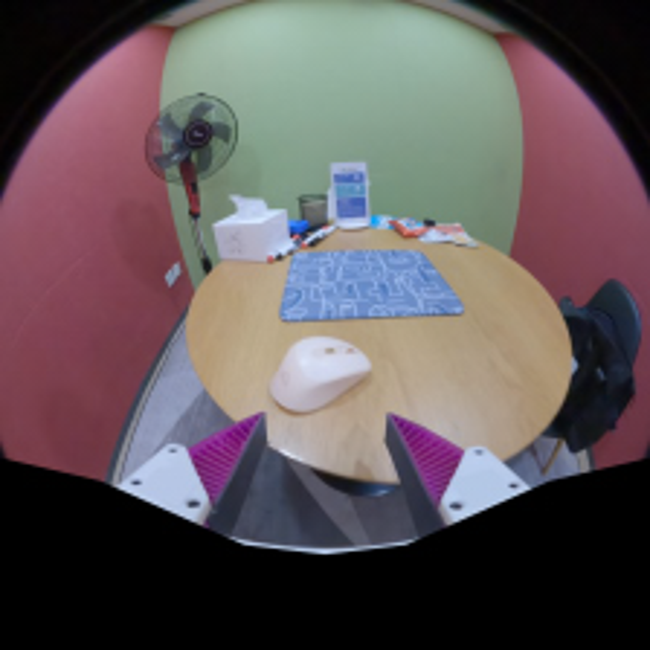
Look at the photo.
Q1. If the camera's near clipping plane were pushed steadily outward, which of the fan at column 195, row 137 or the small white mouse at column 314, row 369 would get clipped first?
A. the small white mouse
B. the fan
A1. A.

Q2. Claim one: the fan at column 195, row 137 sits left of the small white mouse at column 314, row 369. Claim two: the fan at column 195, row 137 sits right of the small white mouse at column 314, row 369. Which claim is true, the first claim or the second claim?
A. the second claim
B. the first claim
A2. B.

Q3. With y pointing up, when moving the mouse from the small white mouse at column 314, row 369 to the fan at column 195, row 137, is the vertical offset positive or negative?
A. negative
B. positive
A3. B.

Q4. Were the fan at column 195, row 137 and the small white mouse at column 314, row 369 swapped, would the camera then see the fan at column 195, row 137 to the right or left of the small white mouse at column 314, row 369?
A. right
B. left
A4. A.

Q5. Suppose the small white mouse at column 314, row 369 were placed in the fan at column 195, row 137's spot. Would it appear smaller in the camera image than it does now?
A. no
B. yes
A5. B.

